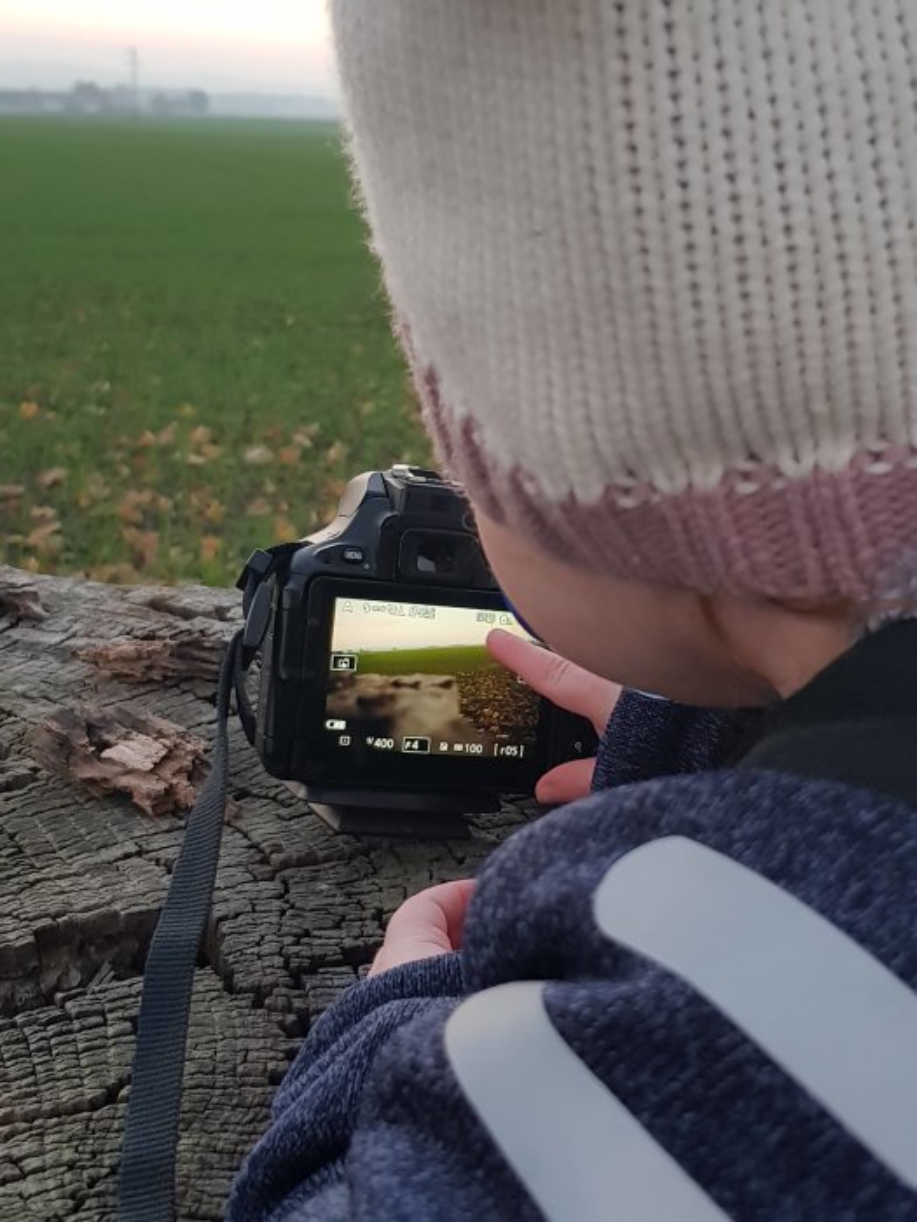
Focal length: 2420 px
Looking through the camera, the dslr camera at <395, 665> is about 25.4 inches away.
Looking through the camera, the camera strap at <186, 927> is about 23.0 inches away.
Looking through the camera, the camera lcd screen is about 25.5 inches away.
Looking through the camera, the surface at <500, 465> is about 17.9 inches away.
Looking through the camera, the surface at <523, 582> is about 18.6 inches away.
